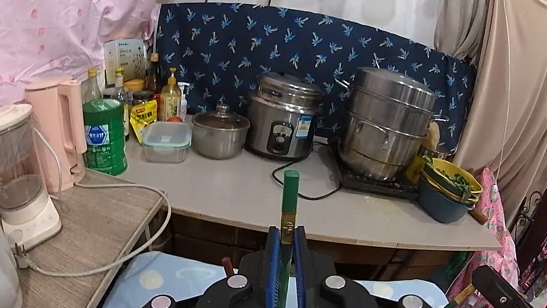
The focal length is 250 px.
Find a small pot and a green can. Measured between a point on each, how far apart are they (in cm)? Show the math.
Small pot: at (219, 132), depth ≈ 69.8 cm
Green can: at (102, 114), depth ≈ 45.3 cm
Gap across the image ≈ 23.4 cm
Depth gap = 69.8 - 45.3 = 24.5 cm
Total distance = sqrt(gap across the image^2 + depth gap^2) = sqrt(23.4^2 + 24.5^2) = 33.9 cm
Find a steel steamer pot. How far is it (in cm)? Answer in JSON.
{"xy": [390, 106], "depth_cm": 63.4}
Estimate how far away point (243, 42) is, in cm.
89.6
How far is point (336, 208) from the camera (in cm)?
64.4
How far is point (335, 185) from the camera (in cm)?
75.8
